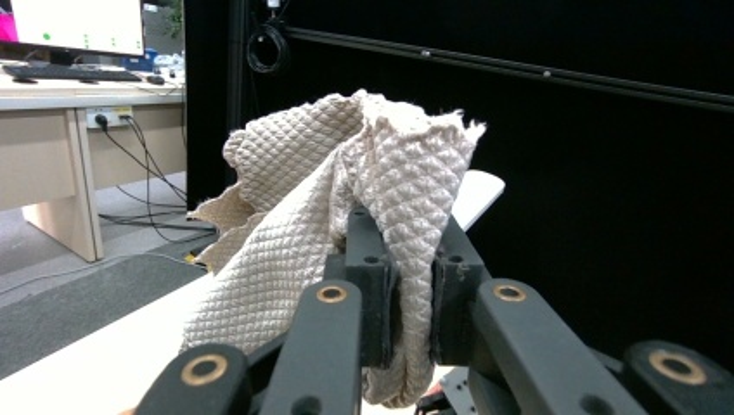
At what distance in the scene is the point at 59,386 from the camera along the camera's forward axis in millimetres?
429

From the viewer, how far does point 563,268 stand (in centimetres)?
119.0

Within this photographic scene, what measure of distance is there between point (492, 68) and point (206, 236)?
1592 mm

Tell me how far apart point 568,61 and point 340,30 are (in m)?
0.752

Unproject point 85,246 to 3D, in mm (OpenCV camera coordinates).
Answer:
(-1217, 166, 1615)

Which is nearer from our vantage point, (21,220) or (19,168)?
(19,168)

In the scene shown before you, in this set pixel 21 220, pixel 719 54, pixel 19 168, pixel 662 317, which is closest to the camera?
pixel 719 54

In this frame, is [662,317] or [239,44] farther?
[239,44]

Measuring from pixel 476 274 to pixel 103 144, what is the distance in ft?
5.946

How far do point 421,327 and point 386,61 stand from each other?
131.5 centimetres

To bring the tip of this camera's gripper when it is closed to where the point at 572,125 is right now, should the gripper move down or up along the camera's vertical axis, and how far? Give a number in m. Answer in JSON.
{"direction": "up", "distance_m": 0.247}

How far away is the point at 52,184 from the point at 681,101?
205.7cm

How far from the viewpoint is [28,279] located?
4.867ft

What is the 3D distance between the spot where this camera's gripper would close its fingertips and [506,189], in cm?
118.4

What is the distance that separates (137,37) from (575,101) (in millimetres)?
1858

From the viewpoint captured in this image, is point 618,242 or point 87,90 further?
point 87,90

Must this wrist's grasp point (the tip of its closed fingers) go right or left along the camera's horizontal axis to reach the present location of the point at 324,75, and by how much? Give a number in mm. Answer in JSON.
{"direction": "left", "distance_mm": 165}

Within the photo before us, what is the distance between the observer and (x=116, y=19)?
5.425 ft

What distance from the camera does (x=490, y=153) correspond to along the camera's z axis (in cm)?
120.4

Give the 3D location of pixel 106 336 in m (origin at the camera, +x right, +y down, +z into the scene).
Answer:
(-0.351, 0.173, 0.503)

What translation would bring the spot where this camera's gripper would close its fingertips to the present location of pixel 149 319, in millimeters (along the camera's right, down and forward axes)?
(-325, 155, 431)

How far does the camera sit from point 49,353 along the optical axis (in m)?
1.184

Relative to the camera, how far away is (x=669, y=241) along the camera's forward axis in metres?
1.045

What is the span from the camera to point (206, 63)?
4.690 ft

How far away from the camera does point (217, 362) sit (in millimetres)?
57

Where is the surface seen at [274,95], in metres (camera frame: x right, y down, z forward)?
(-0.374, -0.459, 1.529)

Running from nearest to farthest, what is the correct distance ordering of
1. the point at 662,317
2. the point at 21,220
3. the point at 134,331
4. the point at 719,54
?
the point at 134,331
the point at 719,54
the point at 662,317
the point at 21,220
